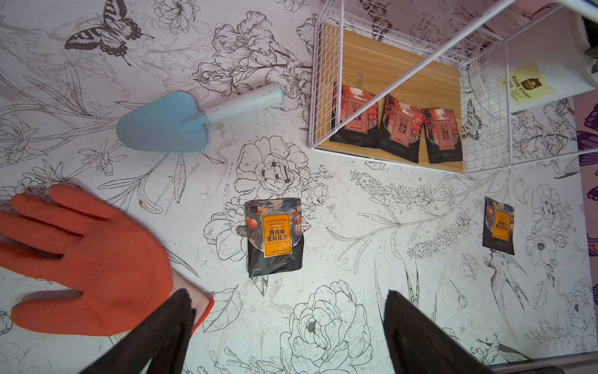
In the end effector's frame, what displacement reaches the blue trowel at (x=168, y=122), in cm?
It's 14.7cm left, 3.4cm up and 19.8cm forward in the gripper's frame.
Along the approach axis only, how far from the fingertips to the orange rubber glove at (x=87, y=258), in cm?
Roughly 9.7cm.
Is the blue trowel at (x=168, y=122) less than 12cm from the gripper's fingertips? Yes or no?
no
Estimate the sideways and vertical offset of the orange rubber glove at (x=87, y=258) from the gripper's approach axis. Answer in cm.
Move the gripper 20.6cm left and 7.4cm down.
